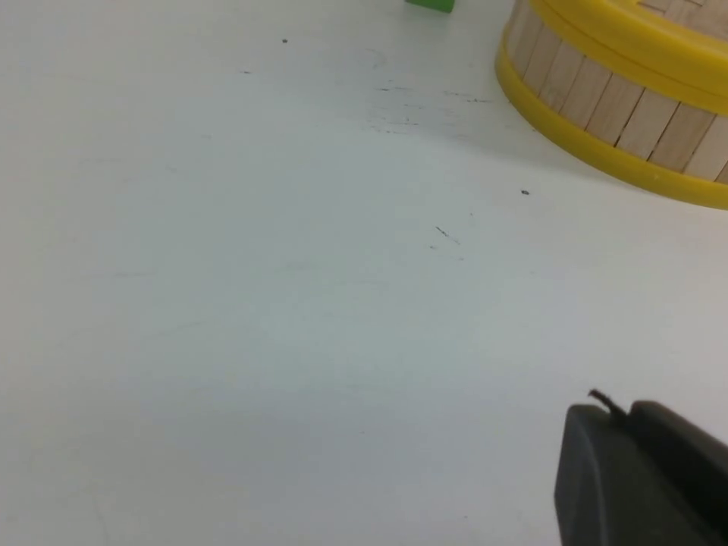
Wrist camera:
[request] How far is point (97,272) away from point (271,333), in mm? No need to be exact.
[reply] 71 mm
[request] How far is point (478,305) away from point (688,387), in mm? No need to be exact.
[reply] 88 mm
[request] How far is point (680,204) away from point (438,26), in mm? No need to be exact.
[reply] 203 mm
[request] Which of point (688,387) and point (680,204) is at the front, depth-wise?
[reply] Point (688,387)
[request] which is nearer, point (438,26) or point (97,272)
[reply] Point (97,272)
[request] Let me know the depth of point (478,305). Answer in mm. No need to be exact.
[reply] 287 mm
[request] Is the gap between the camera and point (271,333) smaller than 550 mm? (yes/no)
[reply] Yes
